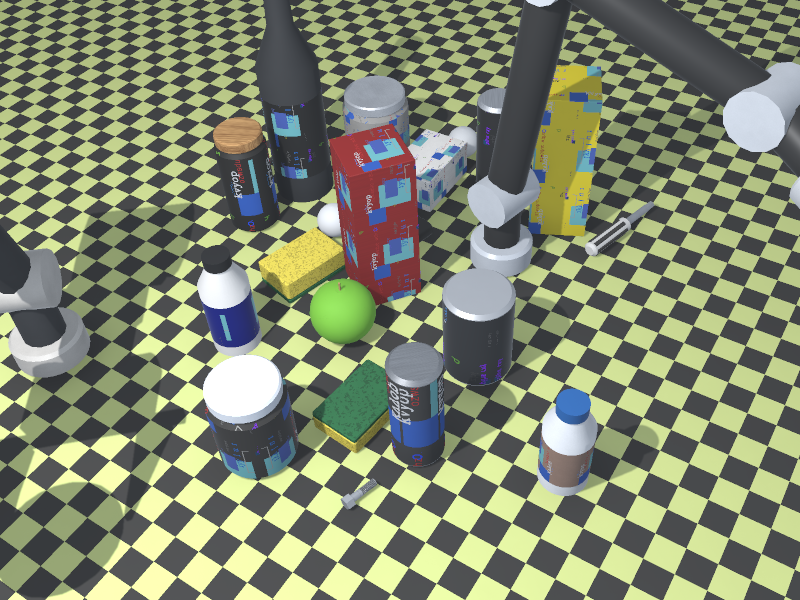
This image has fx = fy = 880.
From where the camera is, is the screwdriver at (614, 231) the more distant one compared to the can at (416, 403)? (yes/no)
Yes
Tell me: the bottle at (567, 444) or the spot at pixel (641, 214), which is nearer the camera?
That's the bottle at (567, 444).
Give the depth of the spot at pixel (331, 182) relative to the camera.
117.5cm, roughly.
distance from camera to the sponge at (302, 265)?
103.0cm, roughly.
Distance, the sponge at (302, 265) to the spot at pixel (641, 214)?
Somewhere around 42.7cm.
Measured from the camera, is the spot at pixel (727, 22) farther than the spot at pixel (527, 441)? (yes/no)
Yes
